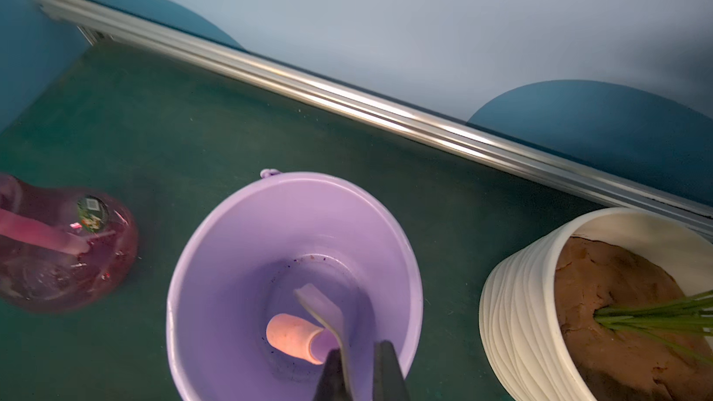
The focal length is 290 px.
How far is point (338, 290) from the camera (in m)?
0.42
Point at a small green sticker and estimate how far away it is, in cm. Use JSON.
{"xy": [94, 214], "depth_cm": 33.7}
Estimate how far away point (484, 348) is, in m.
0.37
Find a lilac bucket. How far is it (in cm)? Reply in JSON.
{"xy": [302, 228], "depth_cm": 36.2}
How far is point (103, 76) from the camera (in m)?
0.58
